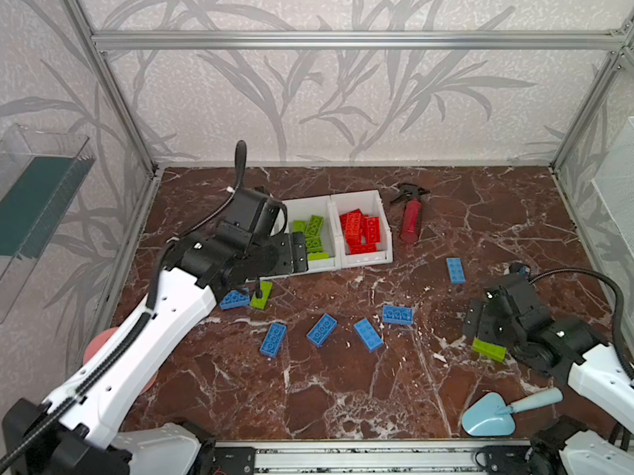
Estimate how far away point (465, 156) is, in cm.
126.3
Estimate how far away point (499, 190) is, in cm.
118.1
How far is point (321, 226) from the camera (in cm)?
106.8
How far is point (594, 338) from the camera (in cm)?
55.8
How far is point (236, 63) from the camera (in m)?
1.026
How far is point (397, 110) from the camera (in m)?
1.142
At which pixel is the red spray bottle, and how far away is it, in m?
(411, 231), 1.044 m
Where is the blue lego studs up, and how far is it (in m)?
(370, 337), 0.893 m
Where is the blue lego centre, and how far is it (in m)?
(320, 332), 0.896 m
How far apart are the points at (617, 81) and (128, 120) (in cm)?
121.2
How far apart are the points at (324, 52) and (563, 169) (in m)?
0.773
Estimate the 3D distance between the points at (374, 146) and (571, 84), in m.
0.522
